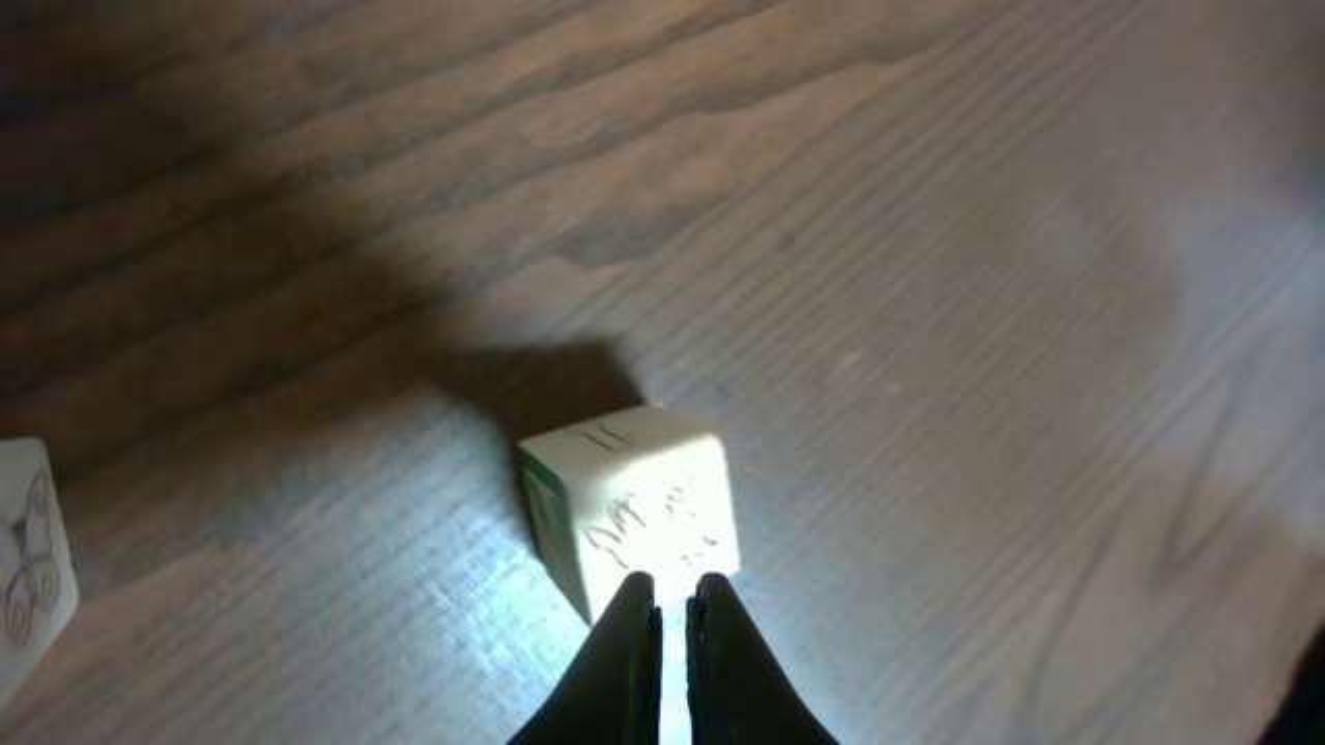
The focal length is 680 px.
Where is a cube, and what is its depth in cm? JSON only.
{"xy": [628, 487], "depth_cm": 11.4}
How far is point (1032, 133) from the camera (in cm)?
19.3
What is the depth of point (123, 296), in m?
0.10
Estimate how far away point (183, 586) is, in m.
0.11
